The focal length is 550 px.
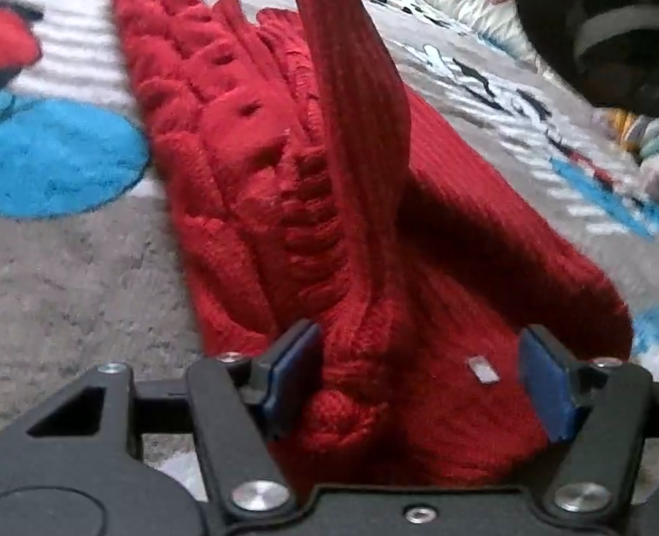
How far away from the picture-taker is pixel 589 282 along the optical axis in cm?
21.8

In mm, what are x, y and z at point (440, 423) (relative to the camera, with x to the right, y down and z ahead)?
(32, 47, 157)

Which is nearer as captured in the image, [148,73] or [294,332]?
[294,332]

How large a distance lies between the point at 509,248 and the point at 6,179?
19.2cm

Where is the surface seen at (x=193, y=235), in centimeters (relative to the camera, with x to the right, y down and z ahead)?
(-4.6, -1.0, 17.9)

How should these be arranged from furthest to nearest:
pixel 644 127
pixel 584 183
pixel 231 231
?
pixel 644 127
pixel 584 183
pixel 231 231

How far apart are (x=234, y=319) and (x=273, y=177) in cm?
6.2

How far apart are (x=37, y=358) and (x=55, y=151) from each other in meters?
0.093

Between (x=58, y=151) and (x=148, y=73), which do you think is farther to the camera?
(x=148, y=73)

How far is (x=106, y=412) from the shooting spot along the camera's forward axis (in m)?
0.083

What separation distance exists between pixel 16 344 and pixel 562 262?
0.674 feet

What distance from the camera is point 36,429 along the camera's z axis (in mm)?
76

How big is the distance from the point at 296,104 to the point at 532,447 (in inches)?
7.66

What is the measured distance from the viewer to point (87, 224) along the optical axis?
17.1 centimetres

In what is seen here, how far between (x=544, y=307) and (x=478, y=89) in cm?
43.1

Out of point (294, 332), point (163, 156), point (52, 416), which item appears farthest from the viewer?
point (163, 156)

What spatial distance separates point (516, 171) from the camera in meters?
0.417

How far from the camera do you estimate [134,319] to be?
0.154 meters

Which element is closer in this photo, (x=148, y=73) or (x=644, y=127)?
(x=148, y=73)

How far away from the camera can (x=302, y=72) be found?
0.982 feet

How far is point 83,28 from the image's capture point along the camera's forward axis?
0.886 feet

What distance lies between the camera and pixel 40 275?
14.7cm

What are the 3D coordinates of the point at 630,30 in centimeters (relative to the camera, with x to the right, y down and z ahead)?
(7.6, -6.1, 11.5)
